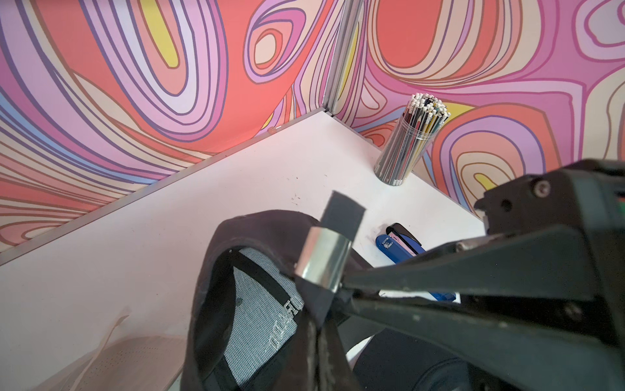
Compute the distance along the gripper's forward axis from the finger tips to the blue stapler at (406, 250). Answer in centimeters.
~25.6 centimeters
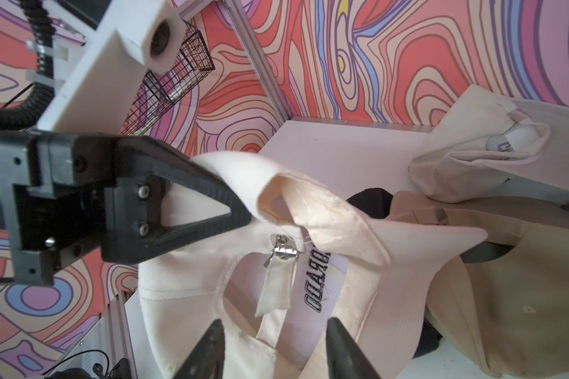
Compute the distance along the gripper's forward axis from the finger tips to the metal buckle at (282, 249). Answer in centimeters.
~6.3 centimeters
